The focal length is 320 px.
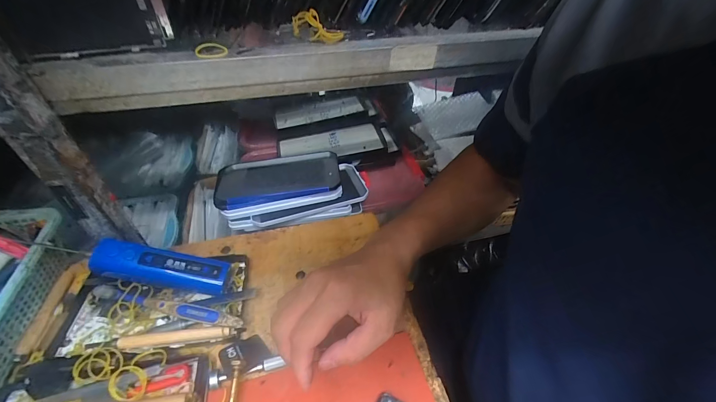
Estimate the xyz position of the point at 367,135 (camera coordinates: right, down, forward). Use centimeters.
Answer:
(1.7, -12.3, 59.5)

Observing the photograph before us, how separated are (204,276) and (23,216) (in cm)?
21.4

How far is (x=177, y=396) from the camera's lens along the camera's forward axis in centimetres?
27.8

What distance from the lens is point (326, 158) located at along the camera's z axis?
50.4 cm

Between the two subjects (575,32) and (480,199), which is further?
(480,199)

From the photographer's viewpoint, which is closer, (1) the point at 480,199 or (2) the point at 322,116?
(1) the point at 480,199

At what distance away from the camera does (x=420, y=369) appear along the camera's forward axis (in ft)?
1.03

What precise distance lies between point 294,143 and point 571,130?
0.46m

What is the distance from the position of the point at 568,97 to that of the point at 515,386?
25.6cm

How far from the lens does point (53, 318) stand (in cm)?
33.1

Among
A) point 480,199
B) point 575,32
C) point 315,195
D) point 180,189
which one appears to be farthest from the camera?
point 180,189

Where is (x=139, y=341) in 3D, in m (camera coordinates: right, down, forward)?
(-0.211, 0.136, 0.306)

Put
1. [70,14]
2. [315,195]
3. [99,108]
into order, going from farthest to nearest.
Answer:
[315,195]
[99,108]
[70,14]

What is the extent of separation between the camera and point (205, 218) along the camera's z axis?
580 millimetres

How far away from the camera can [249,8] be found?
0.33 m

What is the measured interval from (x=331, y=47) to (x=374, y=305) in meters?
0.24

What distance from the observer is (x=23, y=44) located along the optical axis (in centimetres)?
25.0

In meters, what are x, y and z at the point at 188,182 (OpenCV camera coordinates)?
(-0.334, -0.037, 0.625)

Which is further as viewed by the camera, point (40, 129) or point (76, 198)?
point (76, 198)

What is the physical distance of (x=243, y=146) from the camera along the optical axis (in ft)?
2.00

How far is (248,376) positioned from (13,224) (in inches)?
12.38

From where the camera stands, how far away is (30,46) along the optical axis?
9.95 inches

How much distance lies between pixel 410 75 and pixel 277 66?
0.448 feet
